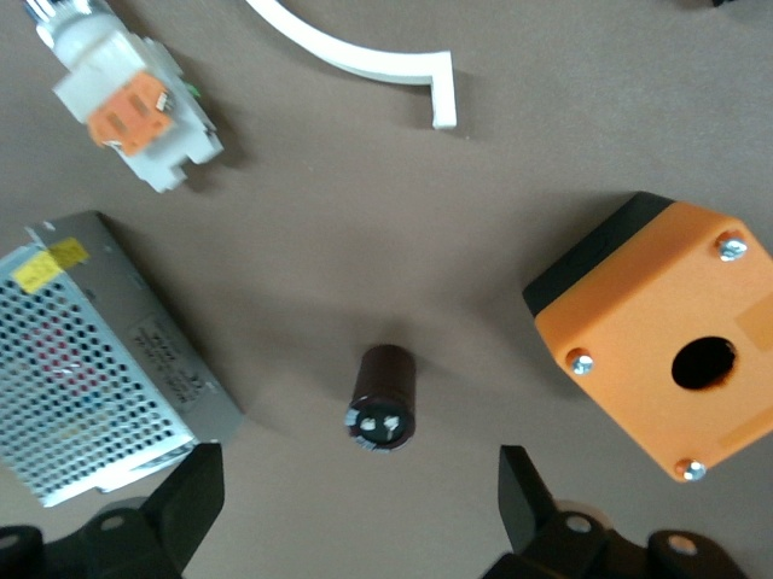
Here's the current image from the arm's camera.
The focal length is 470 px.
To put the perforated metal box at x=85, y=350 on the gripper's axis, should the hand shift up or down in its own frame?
up
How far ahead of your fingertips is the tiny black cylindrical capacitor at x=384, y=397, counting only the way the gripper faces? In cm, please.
2.8 cm
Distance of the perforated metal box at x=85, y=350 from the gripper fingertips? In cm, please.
13.3 cm
